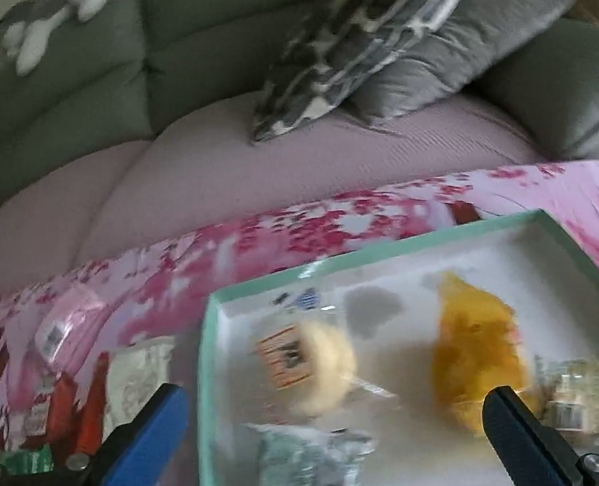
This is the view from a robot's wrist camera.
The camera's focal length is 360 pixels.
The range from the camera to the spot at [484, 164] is 39.7cm.
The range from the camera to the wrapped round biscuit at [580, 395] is 14.1cm.
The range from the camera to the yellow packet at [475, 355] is 16.2cm.
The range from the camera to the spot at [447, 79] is 44.9cm.
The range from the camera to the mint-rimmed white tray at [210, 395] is 21.0cm.
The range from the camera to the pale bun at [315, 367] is 18.0cm.
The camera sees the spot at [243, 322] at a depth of 27.7cm.
